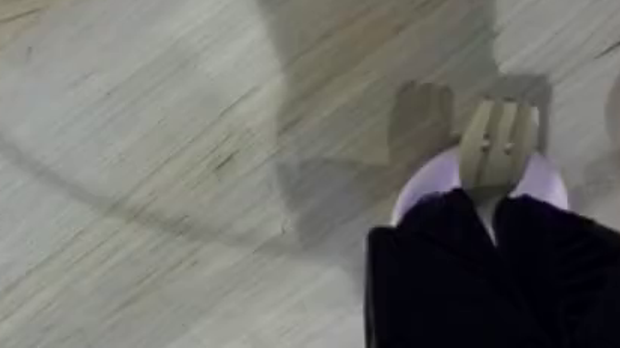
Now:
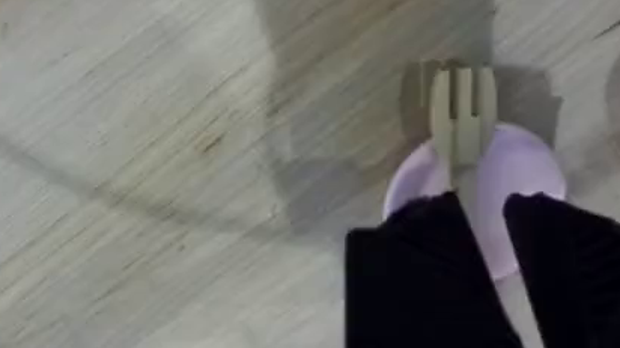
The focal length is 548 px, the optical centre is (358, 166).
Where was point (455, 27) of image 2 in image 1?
[459, 49]
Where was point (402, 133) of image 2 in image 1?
[407, 152]
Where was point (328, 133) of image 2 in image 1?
[337, 151]
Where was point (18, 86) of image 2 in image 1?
[41, 107]
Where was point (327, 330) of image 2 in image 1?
[335, 344]
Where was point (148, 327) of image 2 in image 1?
[160, 340]
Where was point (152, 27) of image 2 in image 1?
[169, 50]
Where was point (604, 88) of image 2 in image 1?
[605, 106]
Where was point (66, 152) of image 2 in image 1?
[85, 170]
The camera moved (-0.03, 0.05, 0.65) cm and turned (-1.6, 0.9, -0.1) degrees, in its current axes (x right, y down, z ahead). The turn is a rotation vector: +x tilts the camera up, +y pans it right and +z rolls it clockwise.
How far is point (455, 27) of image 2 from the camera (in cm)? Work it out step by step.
Same point in image 1: (459, 49)
Lens distortion: small
Without the rotation = (459, 49) rotated by (1.6, -0.9, 0.1) degrees = (451, 33)
Disparity in y = 33 − 27 = 6 px, too small to triangulate
Depth ≈ 20.9 cm
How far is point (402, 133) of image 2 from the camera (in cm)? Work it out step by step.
Same point in image 1: (407, 152)
Lens distortion: small
Without the rotation = (407, 152) rotated by (1.6, -0.9, 0.1) degrees = (398, 137)
Disparity in x = 398 − 402 = -4 px, too small to triangulate
Depth ≈ 22.5 cm
